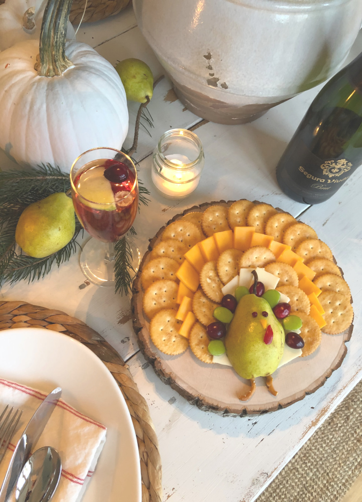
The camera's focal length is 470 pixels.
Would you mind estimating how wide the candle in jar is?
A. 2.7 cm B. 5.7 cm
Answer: B
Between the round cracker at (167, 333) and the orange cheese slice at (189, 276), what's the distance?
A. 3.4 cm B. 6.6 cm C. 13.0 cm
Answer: B
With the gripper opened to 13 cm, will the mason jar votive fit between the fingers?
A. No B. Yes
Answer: B
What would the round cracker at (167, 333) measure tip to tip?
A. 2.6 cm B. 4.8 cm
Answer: B
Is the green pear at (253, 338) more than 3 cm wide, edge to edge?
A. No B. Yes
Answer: B
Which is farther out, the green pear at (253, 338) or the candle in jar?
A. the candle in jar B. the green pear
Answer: A
